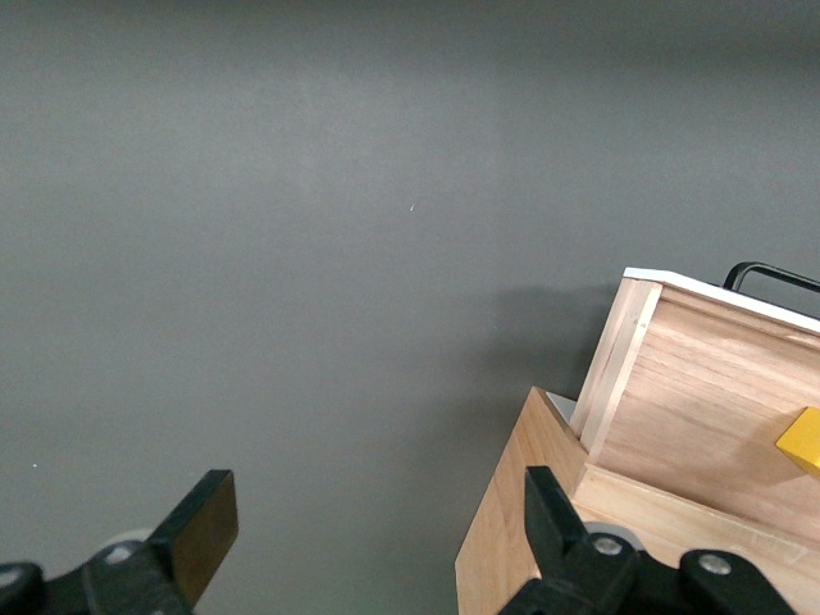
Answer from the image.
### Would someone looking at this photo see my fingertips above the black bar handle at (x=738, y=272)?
No

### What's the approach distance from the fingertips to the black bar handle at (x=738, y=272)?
About 26.3 centimeters

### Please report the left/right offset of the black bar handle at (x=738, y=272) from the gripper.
28.7 centimeters right

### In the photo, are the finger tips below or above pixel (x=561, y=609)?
Above

